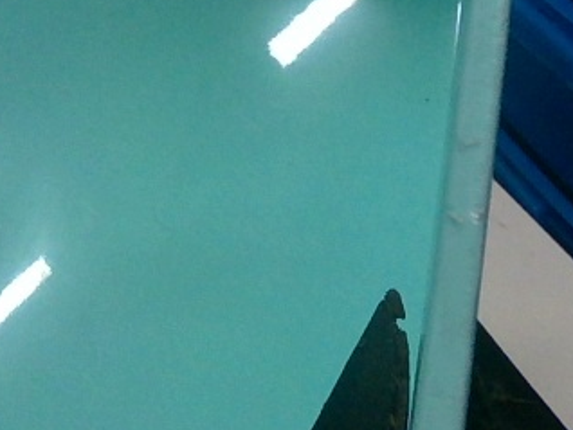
Relative to the camera, the tub at (132, 164) sits at a depth of 17.3cm.
The camera sees pixel (200, 197) at a depth of 16.7cm.
In camera coordinates, pixel (393, 191) has a depth of 15.6cm.
By my estimate, pixel (101, 238) is 17.0cm from the camera.
The camera sees pixel (190, 326) at a depth of 16.0cm.
Pixel (202, 0) has a depth from the camera of 17.7cm.
Of the pair pixel (78, 8) and pixel (285, 259), the one farther out is pixel (78, 8).
